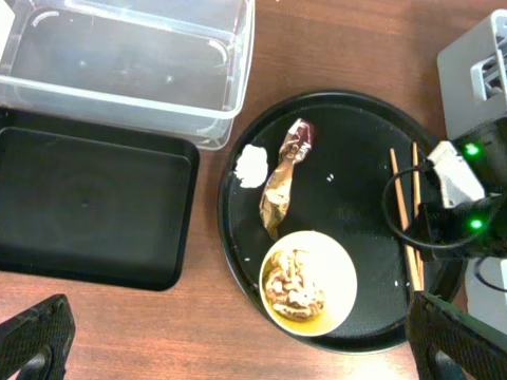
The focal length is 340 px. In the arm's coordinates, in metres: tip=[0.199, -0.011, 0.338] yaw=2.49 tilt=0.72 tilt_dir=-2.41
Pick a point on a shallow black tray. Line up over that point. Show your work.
Shallow black tray: at (62, 201)
Going straight down, the gripper lands at: (197, 286)
Error right in the image ~ -0.171 m
Error up in the image ~ 0.101 m
Image right, in the arm's axes = (cos(yaw), sin(yaw)) = (cos(2.49), sin(2.49)) = (-0.795, 0.606)
Image up, in the arm's axes = (-sin(yaw), cos(yaw)) = (-0.606, -0.795)
Move = error right * image right + error up * image up = -0.171 * (-0.795, 0.606) + 0.101 * (-0.606, -0.795) = (0.075, -0.184) m
Goal = tip + move = (0.199, -0.011) + (0.075, -0.184) = (0.274, -0.195) m
Distance to move = sqrt(0.075**2 + (-0.184)**2) = 0.199 m
Lined up before moving (within 0.02 m)? 0.199 >= 0.02, so no
